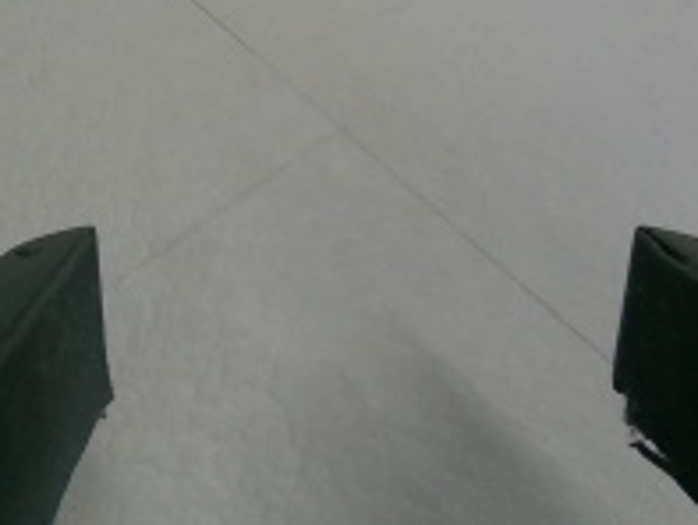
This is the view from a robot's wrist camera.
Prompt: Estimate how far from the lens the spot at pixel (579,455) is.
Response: Approximately 0.137 m.

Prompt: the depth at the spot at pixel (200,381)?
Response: Approximately 0.135 m.

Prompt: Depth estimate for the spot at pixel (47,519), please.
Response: Approximately 0.078 m.

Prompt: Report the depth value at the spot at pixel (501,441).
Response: Approximately 0.136 m.

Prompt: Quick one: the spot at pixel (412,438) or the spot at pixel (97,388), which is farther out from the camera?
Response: The spot at pixel (412,438).

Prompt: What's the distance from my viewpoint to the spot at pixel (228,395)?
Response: Approximately 0.135 m.

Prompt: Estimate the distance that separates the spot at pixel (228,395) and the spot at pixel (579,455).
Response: Approximately 0.061 m.

